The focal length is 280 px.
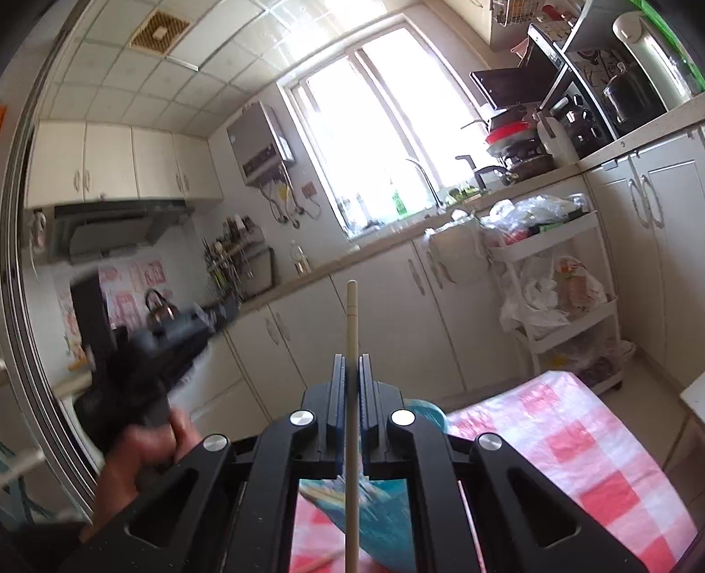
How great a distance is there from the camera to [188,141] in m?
1.739

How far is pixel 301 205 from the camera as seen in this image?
1731 millimetres

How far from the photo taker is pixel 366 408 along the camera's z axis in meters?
0.084

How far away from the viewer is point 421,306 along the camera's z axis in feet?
3.393

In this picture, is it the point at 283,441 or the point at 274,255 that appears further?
the point at 274,255

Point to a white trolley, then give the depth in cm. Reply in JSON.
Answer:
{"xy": [563, 305], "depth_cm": 74.9}

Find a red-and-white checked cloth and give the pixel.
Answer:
(572, 450)

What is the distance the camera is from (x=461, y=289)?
3.158 ft

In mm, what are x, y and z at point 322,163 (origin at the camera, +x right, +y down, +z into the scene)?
(-197, -821, 1725)

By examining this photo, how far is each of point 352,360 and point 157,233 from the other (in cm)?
202.7

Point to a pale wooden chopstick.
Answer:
(352, 401)

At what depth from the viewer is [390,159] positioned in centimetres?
158.1

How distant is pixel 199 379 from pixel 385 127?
5.907 feet

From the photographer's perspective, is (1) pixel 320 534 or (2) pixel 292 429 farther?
(1) pixel 320 534

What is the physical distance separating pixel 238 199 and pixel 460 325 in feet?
5.661

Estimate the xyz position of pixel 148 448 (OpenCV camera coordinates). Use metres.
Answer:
(-0.125, 0.097, 0.114)

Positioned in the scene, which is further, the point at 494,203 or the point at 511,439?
the point at 494,203

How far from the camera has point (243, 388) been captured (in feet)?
4.615

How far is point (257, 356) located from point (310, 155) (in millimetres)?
1275

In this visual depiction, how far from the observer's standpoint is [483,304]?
939 millimetres
